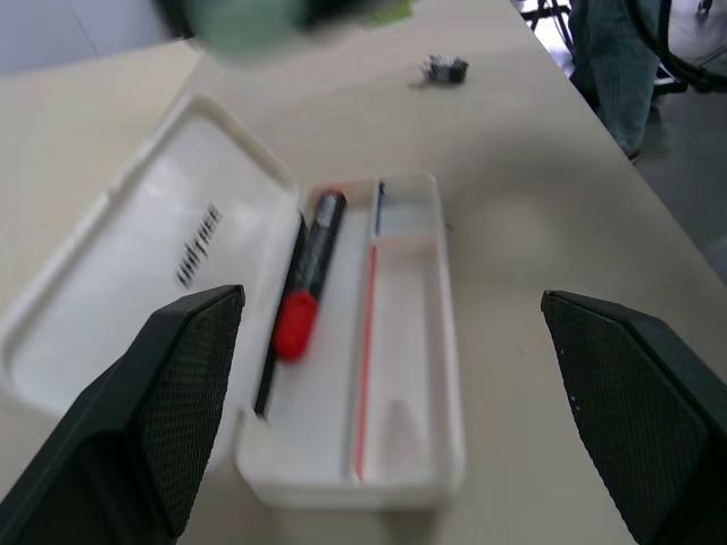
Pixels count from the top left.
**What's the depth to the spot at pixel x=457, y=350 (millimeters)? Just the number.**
208

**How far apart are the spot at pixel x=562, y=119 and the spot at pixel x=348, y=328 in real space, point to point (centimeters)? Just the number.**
24.4

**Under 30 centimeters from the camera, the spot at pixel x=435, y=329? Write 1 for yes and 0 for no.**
1

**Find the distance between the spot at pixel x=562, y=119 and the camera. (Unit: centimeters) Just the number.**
33.9

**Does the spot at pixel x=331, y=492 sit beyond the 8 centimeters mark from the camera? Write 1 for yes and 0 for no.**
1

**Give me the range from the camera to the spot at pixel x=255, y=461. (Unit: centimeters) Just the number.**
17.7

